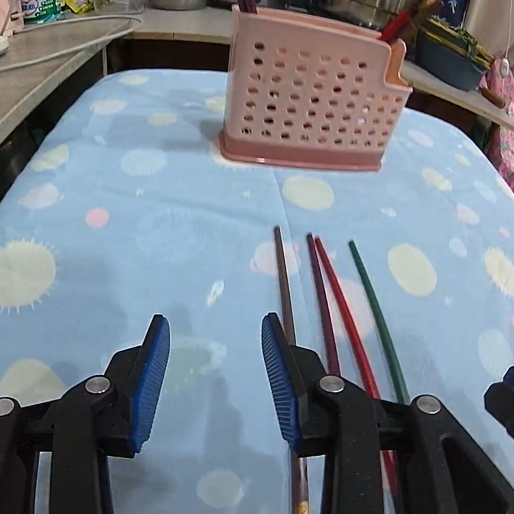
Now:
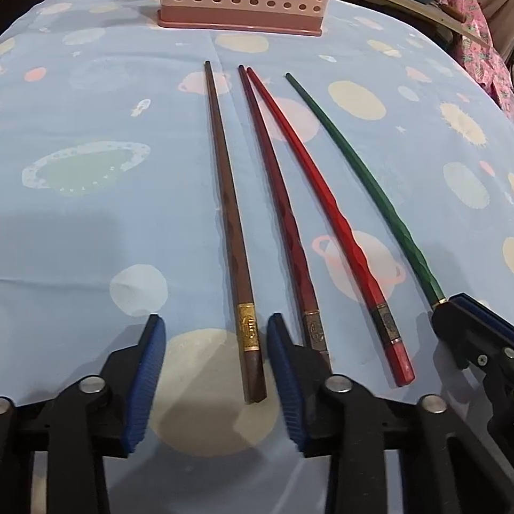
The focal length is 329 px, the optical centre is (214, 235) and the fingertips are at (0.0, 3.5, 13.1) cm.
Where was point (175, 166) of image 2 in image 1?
[250, 372]
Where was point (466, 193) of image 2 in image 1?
[492, 360]
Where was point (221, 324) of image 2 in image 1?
[279, 511]
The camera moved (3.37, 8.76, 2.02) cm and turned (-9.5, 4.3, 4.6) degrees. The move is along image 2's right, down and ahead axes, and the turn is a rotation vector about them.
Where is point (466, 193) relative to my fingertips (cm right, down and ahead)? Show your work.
Match in image 1: (492, 360)
Lens distortion: too large to triangulate
Estimated depth ≈ 19.6 cm
Right of the camera ≈ 19.3 cm
Down from the camera ≈ -3.3 cm
From the fingertips = (right, down, depth) - fingertips = (19.3, -3.3, 19.6) - (0.0, 3.5, 13.1) = (19.3, -6.8, 6.5) cm
Between the fingers? no
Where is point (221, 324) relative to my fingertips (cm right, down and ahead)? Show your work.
Match in image 1: (279, 511)
Lens distortion: too large to triangulate
Estimated depth ≈ 13.2 cm
Right of the camera = (x - centre x) * depth / focal length = (221 - 214) * 13.2 / 329 = 0.3 cm
Down from the camera = (y - centre y) * depth / focal length = (324 - 235) * 13.2 / 329 = 3.6 cm
From the fingertips = (right, down, depth) - fingertips = (0.3, 3.6, 13.2) - (0.0, 3.5, 13.1) = (0.3, 0.1, 0.1) cm
Between the fingers? yes
